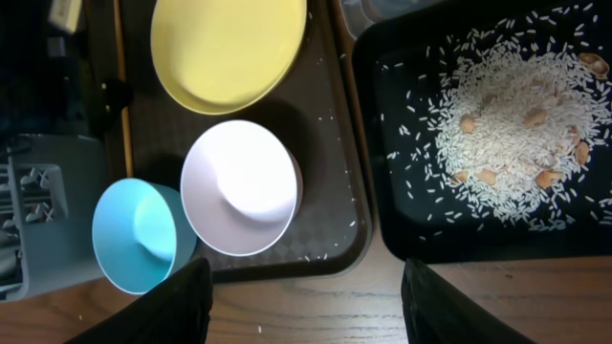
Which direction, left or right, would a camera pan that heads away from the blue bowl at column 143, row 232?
Right.
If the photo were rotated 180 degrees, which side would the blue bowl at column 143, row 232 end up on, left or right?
Right.
